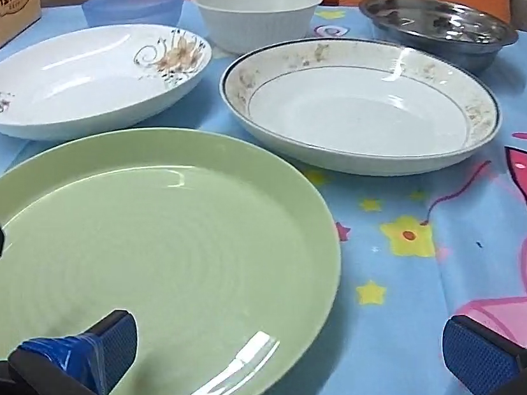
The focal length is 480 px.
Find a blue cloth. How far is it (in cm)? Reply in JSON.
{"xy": [473, 238], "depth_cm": 22.5}
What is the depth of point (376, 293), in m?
0.199
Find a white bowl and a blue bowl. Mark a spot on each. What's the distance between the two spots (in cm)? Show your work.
White bowl: at (353, 106), depth: about 33.1 cm
Blue bowl: at (148, 11), depth: about 38.9 cm
Difference in the image plane: about 20.1 cm
Depth difference = 38.9 - 33.1 = 5.8 cm
Total distance = sqrt(difference in the image plane^2 + depth difference^2) = sqrt(20.1^2 + 5.8^2) = 20.9 cm
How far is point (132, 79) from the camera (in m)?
0.358
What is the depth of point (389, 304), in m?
0.195
